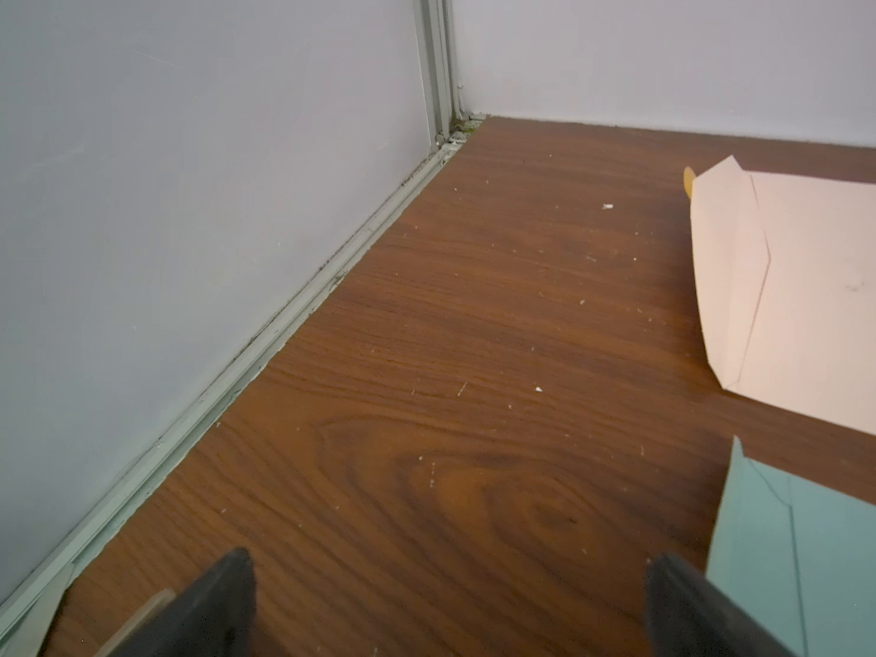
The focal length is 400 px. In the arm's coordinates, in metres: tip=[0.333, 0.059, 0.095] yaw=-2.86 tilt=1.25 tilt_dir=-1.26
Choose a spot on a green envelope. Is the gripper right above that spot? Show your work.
Green envelope: at (856, 581)
Where the gripper would land: (462, 635)
Error right in the image: about 0.149 m
Error up in the image: about 0.013 m
Image right, in the arm's axes = (cos(yaw), sin(yaw)) = (cos(-2.86), sin(-2.86)) = (-0.961, -0.278)
Image up, in the arm's axes = (-sin(yaw), cos(yaw)) = (0.278, -0.961)
Move = error right * image right + error up * image up = 0.149 * (-0.961, -0.278) + 0.013 * (0.278, -0.961) = (-0.140, -0.054) m
New position = tip + move = (0.333, 0.059) + (-0.140, -0.054) = (0.193, 0.005) m
Distance to move = sqrt((-0.140)^2 + (-0.054)^2) = 0.150 m
Lined up (within 0.02 m)? 0.150 >= 0.02, so no
